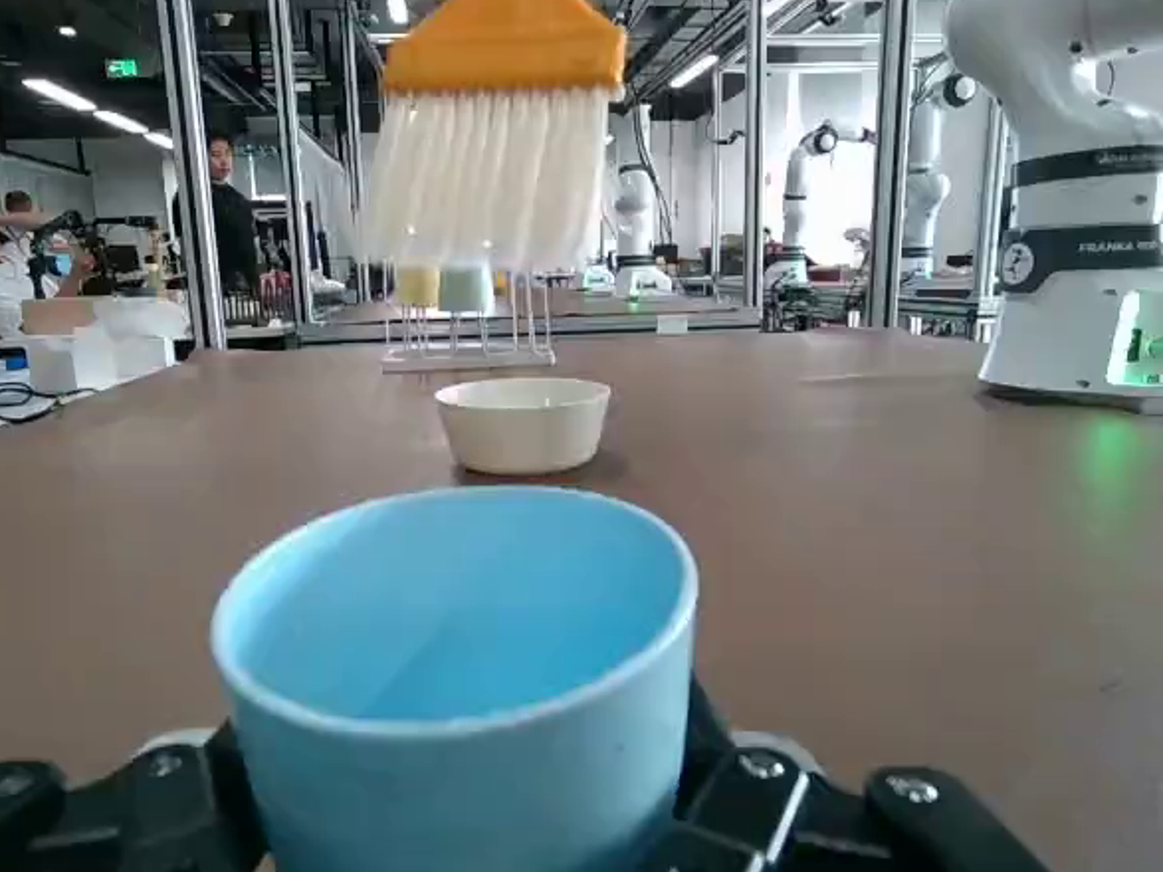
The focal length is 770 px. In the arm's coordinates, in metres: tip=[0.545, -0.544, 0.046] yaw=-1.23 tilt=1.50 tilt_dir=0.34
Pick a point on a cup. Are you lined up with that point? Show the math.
Cup: at (460, 674)
Where the gripper would land if lowered straight down: (491, 674)
Gap right in the picture ≈ -0.006 m
Gap up in the picture ≈ -0.007 m
Picture right, in the arm's axes = (cos(yaw), sin(yaw)) = (cos(-1.23), sin(-1.23)) = (0.334, -0.942)
Picture up, in the arm's axes = (-sin(yaw), cos(yaw)) = (0.942, 0.334)
Move = gap right × picture right + gap up × picture up = -0.006 × (0.334, -0.942) + (-0.007) × (0.942, 0.334) = (-0.009, 0.003) m
New position = tip + move = (0.545, -0.544) + (-0.009, 0.003) = (0.536, -0.541) m
Distance to move = √((-0.009)² + 0.003²) = 0.009 m
Lined up (within 0.02 m)? 0.009 < 0.02, so yes
